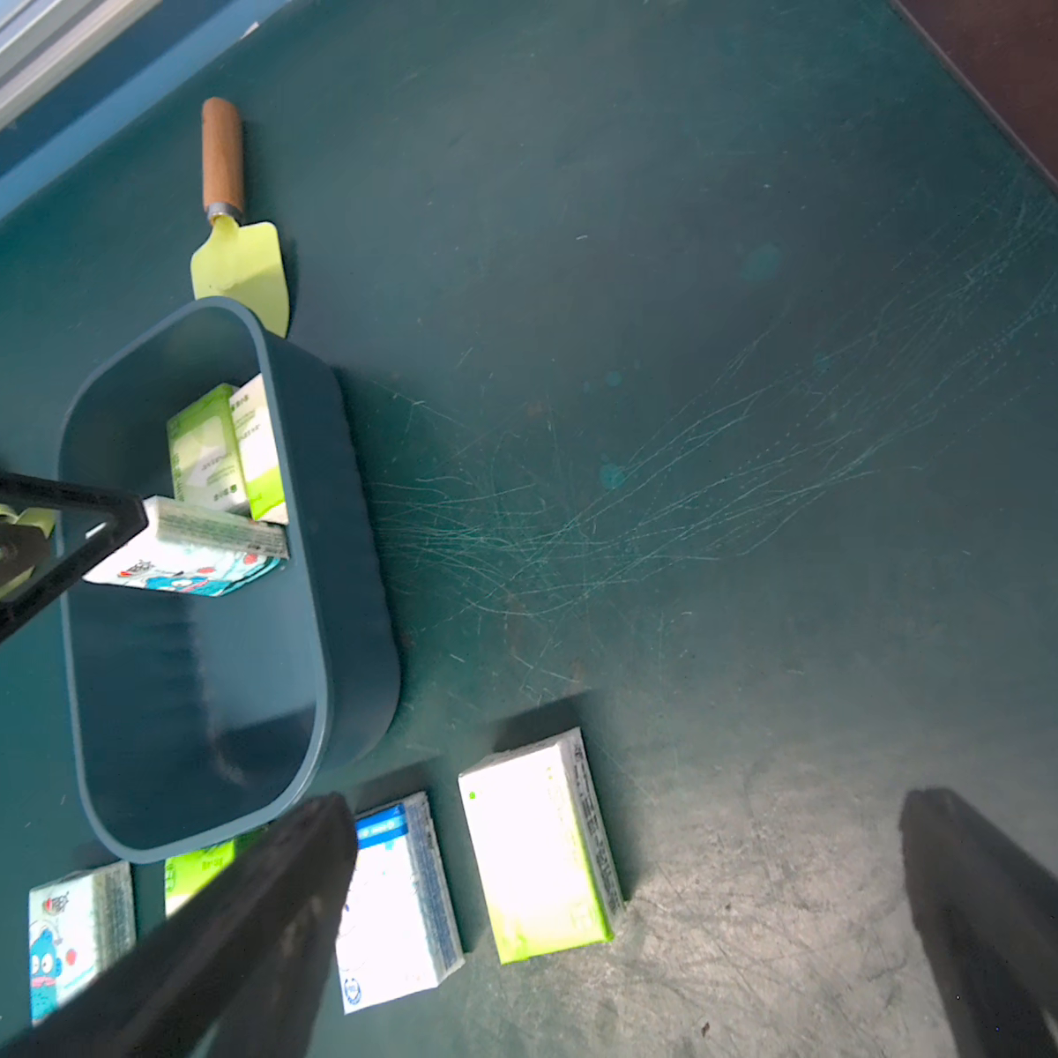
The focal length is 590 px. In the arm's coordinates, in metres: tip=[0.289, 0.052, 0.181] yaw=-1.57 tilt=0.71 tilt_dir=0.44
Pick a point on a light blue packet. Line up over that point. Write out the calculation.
Light blue packet: at (189, 553)
Going straight down, the gripper lands at: (755, 698)
Offset right in the image ≈ -0.272 m
Offset up in the image ≈ 0.057 m
Image right, in the arm's axes = (cos(yaw), sin(yaw)) = (cos(-1.57), sin(-1.57)) = (0.001, -1.000)
Image up, in the arm's axes = (-sin(yaw), cos(yaw)) = (1.000, 0.001)
Move = offset right × image right + offset up × image up = -0.272 × (0.001, -1.000) + 0.057 × (1.000, 0.001) = (0.057, 0.272) m
Goal = tip + move = (0.289, 0.052) + (0.057, 0.272) = (0.346, 0.324) m
Distance to move = √(0.057² + 0.272²) = 0.278 m
Lined up before moving (within 0.02 m)? 0.278 ≥ 0.02, so no
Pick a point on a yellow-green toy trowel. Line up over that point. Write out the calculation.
Yellow-green toy trowel: at (239, 266)
Going straight down, the gripper lands at: (755, 698)
Offset right in the image ≈ -0.319 m
Offset up in the image ≈ 0.235 m
Image right, in the arm's axes = (cos(yaw), sin(yaw)) = (cos(-1.57), sin(-1.57)) = (0.001, -1.000)
Image up, in the arm's axes = (-sin(yaw), cos(yaw)) = (1.000, 0.001)
Move = offset right × image right + offset up × image up = -0.319 × (0.001, -1.000) + 0.235 × (1.000, 0.001) = (0.235, 0.319) m
Goal = tip + move = (0.289, 0.052) + (0.235, 0.319) = (0.524, 0.371) m
Distance to move = √(0.235² + 0.319²) = 0.396 m
Lined up before moving (within 0.02 m)? 0.396 ≥ 0.02, so no
